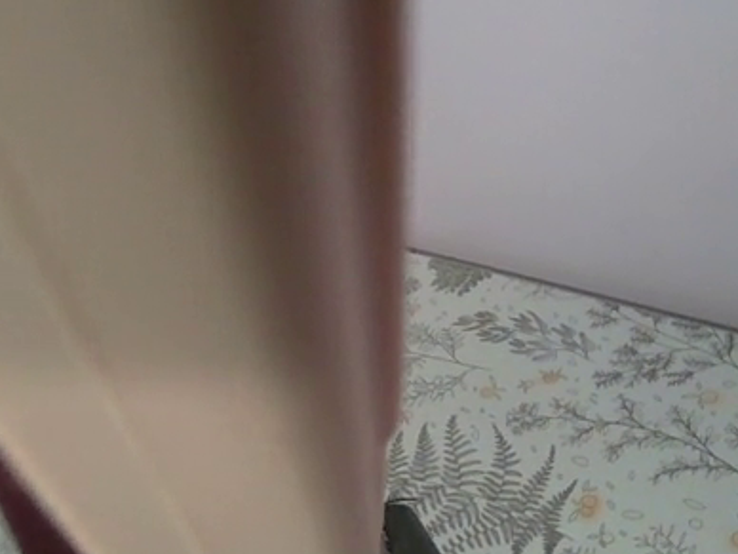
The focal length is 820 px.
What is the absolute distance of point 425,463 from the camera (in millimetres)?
527

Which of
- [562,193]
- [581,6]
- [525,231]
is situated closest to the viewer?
[581,6]

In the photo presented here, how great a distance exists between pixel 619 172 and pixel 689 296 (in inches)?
3.97

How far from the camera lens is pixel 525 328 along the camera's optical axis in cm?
57.3

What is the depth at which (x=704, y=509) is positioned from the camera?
438 millimetres

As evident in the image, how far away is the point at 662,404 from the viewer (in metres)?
0.49

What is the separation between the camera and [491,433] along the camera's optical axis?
523 mm

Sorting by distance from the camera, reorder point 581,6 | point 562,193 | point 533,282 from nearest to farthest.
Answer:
point 581,6 → point 562,193 → point 533,282

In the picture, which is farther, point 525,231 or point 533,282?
point 533,282

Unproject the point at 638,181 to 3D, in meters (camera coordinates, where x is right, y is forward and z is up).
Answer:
(0.151, 0.470, 0.054)

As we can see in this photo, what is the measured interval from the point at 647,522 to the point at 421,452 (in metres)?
0.15

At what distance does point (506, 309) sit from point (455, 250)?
0.07 m

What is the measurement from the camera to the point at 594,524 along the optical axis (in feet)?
1.49

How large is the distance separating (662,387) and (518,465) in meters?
0.10

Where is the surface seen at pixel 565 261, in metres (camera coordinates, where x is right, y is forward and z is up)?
(0.132, 0.560, 0.010)

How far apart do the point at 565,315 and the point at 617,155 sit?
142 millimetres

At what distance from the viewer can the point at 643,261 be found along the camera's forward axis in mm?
517

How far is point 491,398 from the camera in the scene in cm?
54.2

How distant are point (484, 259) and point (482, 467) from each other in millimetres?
172

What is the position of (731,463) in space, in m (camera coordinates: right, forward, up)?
(0.194, 0.450, -0.100)

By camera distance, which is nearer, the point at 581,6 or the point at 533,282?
the point at 581,6

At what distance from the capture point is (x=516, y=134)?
49.6 centimetres
